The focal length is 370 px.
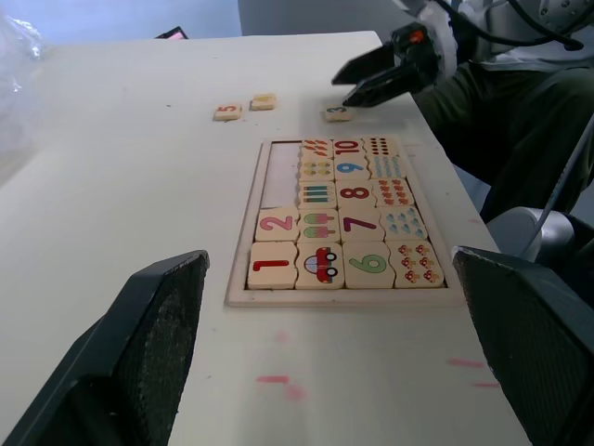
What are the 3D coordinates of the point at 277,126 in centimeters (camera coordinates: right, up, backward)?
(-2.0, 10.0, -38.2)

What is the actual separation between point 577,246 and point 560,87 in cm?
56.2

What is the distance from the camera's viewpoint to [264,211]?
0.263 metres

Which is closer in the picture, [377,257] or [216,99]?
[377,257]

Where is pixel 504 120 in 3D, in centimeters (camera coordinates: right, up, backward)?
(55.2, 27.2, -96.5)

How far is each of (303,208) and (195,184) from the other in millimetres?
100

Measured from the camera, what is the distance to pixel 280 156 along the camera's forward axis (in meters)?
0.329

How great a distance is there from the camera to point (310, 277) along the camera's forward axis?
20.9cm

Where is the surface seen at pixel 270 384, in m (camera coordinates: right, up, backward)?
(-0.012, -0.074, -0.166)

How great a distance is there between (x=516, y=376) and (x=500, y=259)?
25mm

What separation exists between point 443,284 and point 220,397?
0.132 meters

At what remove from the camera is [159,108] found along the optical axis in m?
0.437

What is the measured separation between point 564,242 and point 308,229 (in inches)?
13.50

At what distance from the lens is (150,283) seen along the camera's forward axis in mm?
71

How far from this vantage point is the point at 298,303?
19.9 centimetres

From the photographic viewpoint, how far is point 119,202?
286 mm

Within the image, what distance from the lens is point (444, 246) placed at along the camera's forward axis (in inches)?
9.06

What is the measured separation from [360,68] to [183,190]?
0.870 feet

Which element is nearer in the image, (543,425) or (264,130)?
(543,425)

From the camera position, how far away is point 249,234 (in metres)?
0.245

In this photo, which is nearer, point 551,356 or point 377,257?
point 551,356

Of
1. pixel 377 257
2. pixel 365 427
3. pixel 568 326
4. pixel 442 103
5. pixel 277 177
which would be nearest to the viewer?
pixel 568 326

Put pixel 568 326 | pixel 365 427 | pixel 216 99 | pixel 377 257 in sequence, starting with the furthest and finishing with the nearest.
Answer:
pixel 216 99 → pixel 377 257 → pixel 365 427 → pixel 568 326
